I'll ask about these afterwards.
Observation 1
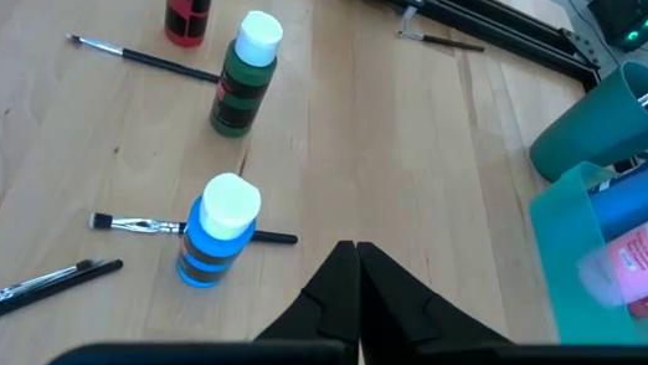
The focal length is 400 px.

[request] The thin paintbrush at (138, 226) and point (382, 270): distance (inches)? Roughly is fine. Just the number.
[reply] 9
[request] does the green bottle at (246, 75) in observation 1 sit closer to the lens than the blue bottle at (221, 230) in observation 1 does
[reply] No.
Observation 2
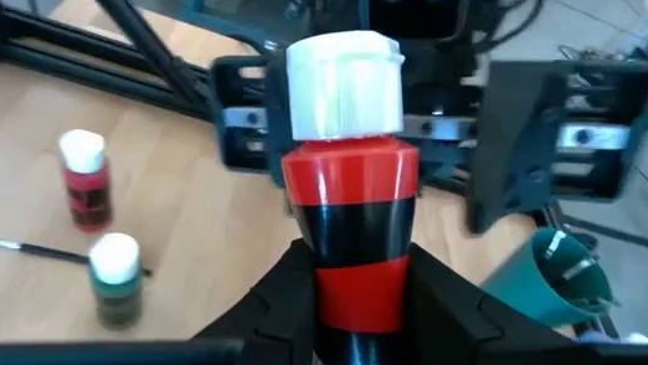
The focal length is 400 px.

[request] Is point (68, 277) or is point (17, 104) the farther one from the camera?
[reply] point (17, 104)
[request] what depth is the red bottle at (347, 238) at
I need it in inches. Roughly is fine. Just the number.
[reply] 3
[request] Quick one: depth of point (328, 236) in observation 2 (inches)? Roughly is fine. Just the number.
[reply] 3
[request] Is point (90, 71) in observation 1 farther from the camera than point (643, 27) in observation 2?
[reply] No.
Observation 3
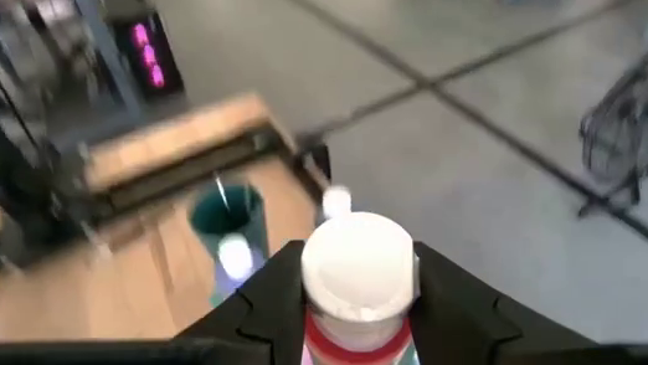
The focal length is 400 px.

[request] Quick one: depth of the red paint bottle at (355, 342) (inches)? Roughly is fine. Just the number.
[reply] 4
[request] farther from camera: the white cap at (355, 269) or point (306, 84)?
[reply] point (306, 84)
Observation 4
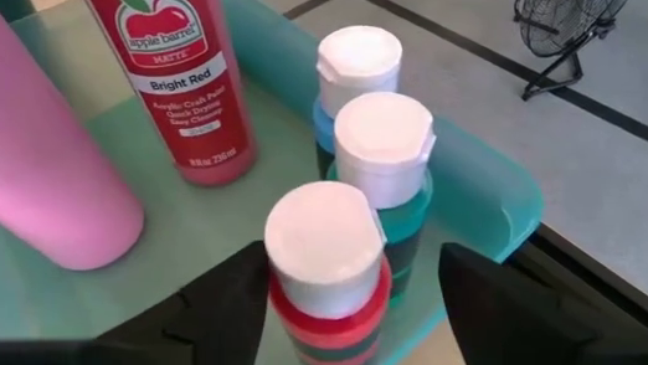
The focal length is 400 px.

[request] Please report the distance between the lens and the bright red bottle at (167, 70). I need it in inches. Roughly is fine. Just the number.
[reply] 6
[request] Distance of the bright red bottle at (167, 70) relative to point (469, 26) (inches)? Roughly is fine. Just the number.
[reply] 71
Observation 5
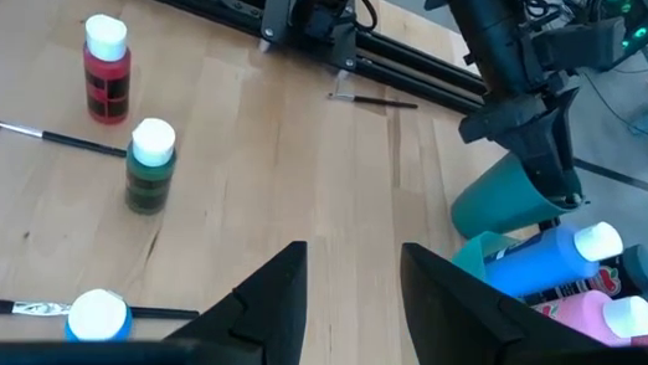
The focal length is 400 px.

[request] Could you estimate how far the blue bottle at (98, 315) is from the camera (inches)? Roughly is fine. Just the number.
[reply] 8
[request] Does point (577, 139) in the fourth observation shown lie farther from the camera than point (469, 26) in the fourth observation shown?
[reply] No.
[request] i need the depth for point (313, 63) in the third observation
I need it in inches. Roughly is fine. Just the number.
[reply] 97
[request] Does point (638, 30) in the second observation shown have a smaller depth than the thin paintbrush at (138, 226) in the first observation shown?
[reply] No.
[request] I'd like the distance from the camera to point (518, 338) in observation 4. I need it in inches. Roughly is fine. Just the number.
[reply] 3
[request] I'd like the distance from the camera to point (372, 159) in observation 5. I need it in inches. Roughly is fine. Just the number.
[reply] 19
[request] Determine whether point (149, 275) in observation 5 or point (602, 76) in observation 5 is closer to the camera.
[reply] point (149, 275) in observation 5
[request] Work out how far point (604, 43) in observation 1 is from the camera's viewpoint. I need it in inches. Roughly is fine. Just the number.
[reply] 119
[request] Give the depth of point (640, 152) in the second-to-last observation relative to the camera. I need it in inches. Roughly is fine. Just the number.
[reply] 50
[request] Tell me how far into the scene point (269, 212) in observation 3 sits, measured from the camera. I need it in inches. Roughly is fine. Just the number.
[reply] 24
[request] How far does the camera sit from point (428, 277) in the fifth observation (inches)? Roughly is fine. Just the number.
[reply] 3
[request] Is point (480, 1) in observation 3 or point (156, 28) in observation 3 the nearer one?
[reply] point (156, 28) in observation 3
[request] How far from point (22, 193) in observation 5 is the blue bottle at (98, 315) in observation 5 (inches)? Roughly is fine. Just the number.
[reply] 7
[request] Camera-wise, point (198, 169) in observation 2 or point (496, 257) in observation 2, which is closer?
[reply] point (198, 169) in observation 2
